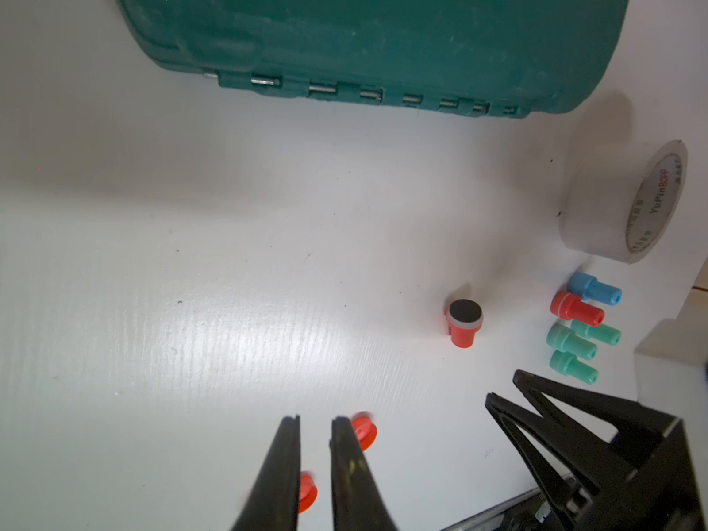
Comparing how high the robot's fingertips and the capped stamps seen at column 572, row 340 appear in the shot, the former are lower.
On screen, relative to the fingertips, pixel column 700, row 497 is lower.
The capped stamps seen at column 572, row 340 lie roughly 353 mm from the fingertips.
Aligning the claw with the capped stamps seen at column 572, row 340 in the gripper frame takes 275 mm to the right and 122 mm down.
